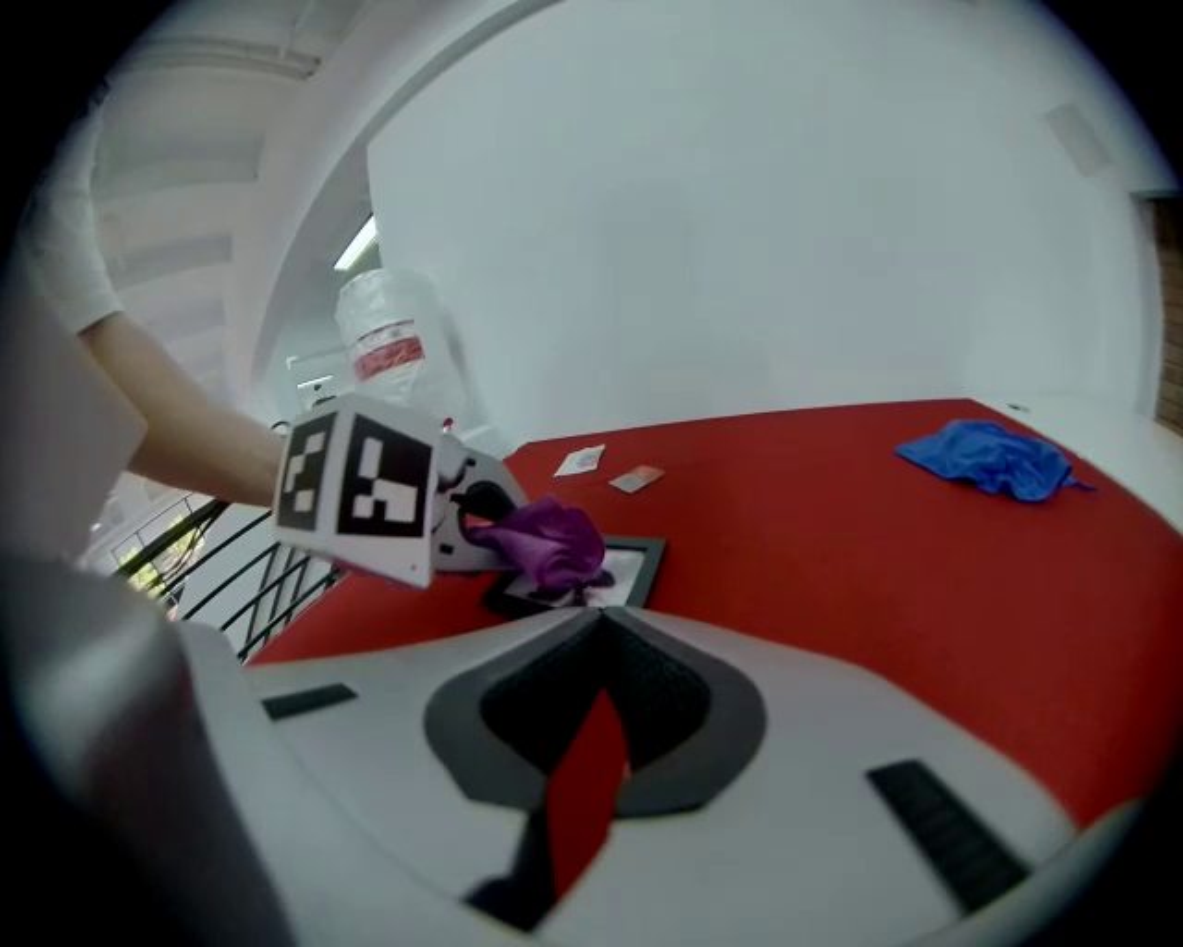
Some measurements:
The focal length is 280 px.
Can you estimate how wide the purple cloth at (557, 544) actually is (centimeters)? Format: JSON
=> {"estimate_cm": 5.9}
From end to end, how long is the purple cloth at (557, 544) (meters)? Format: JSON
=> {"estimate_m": 0.093}
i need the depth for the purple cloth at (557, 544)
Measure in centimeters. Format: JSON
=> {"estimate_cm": 21.0}
